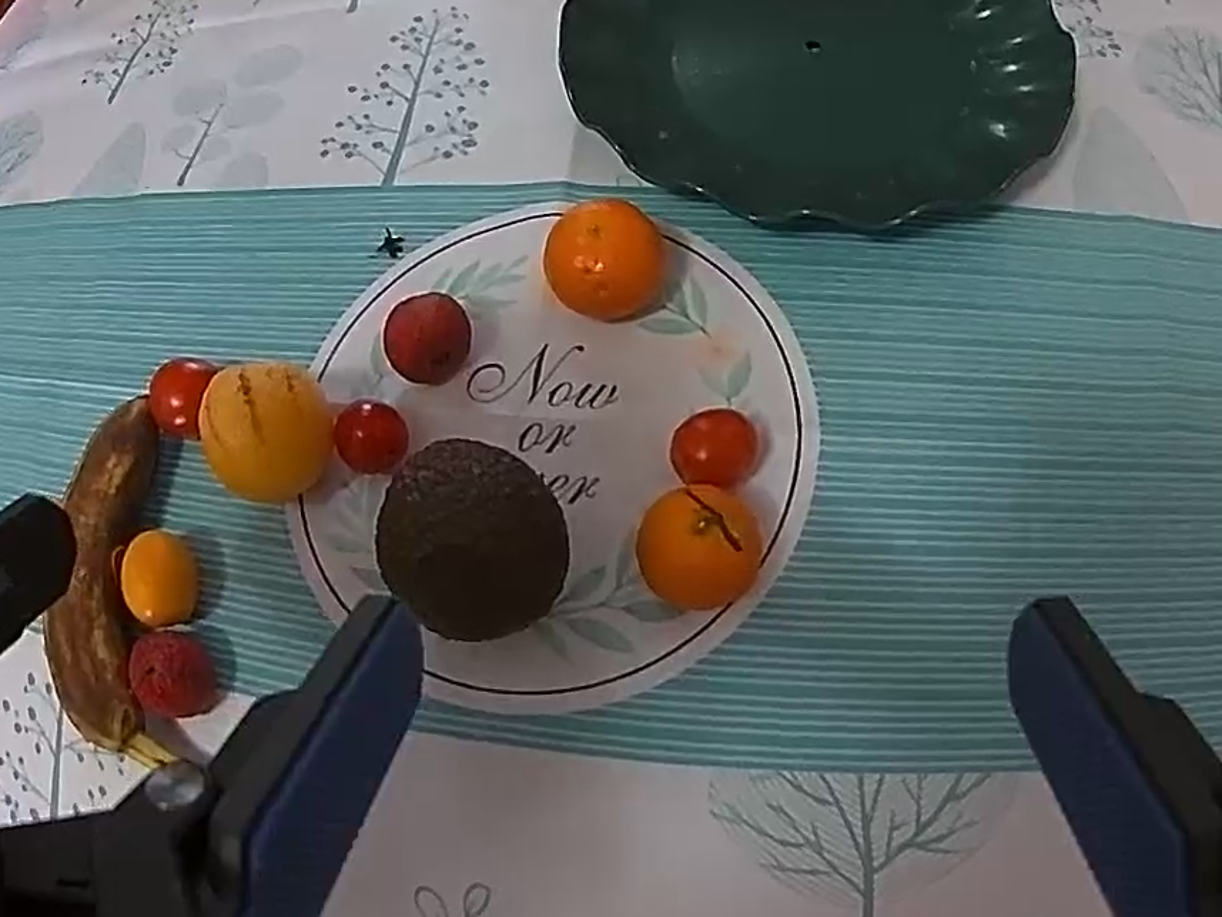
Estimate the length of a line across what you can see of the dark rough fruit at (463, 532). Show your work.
True span ~ 6.3 cm
Endpoints: (397, 467), (544, 613)
Apparent span = sqrt((544 - 397)**2 + (613 - 467)**2) = 207 px
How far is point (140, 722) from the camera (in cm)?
24.7
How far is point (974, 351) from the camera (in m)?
0.33
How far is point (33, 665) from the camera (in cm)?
26.8
